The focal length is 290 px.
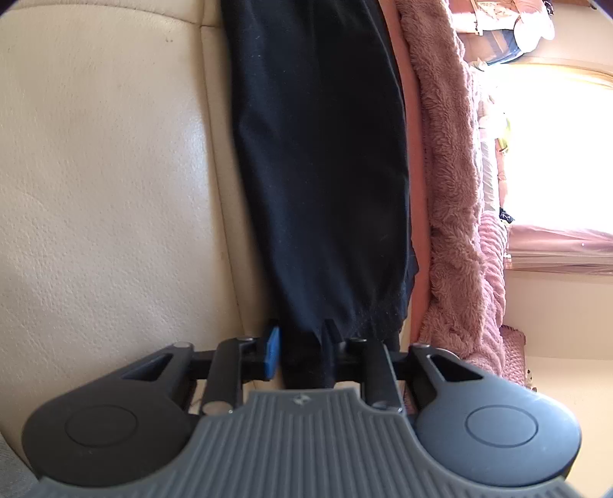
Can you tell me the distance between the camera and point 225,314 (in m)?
0.127

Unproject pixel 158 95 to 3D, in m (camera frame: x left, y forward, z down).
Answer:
(0.059, 0.091, -0.065)

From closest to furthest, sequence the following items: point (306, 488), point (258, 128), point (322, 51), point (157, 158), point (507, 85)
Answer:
point (306, 488) < point (157, 158) < point (258, 128) < point (322, 51) < point (507, 85)

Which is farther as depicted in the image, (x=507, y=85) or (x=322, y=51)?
(x=507, y=85)

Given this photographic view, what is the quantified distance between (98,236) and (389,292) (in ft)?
0.669

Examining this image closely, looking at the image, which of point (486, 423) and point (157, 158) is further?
point (157, 158)

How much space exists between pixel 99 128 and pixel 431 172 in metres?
0.479

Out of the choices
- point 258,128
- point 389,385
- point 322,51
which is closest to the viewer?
point 389,385

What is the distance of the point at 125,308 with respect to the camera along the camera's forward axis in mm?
88

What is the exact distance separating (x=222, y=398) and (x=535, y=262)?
2.439 meters

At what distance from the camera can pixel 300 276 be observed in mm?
155

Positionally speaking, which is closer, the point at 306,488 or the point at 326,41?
the point at 306,488

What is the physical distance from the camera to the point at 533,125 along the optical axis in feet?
5.268

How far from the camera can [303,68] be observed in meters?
0.164

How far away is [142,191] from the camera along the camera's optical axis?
0.302 feet

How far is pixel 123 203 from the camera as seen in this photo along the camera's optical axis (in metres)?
0.086

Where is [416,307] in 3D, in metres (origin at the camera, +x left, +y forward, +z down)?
(-0.187, 0.445, 0.084)

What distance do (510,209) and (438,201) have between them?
2240 mm

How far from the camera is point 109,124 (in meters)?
0.077

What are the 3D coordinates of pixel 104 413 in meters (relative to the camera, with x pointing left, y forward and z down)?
(0.045, 0.045, 0.035)

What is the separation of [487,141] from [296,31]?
2190mm

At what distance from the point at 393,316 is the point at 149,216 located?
0.199 metres

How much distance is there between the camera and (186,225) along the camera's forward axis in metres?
0.109
